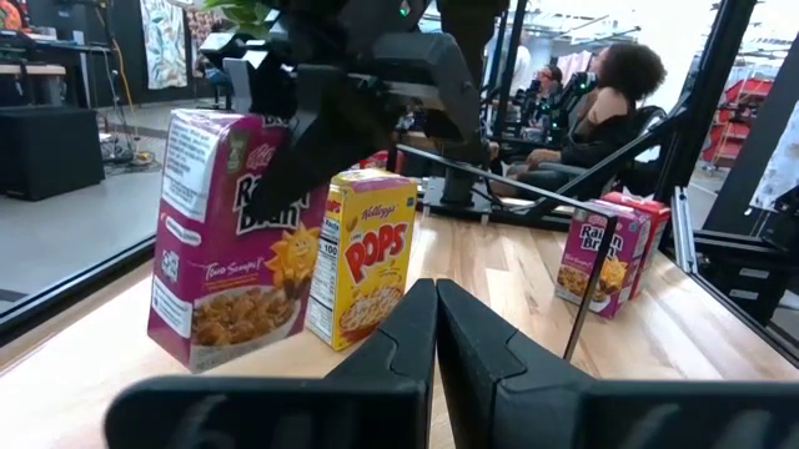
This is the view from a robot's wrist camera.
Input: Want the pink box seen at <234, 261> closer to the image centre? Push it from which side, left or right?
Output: Left.
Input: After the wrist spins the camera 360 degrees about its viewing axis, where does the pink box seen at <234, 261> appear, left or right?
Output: Left.
